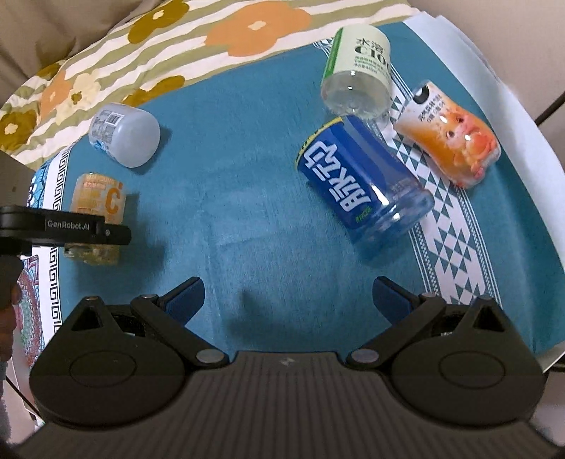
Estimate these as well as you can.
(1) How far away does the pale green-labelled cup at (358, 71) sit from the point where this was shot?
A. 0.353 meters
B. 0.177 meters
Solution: B.
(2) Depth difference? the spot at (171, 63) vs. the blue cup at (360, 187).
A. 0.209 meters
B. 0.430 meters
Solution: B.
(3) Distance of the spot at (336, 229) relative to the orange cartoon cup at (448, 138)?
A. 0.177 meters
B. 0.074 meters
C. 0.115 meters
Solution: C.
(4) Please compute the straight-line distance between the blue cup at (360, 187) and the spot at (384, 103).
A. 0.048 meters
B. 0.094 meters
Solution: B.
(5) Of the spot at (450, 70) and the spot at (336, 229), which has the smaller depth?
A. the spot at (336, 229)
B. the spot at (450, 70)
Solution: A.
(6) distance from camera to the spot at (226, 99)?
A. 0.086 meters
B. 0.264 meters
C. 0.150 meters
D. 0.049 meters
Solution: B.
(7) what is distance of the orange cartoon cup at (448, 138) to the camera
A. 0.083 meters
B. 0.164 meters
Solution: B.
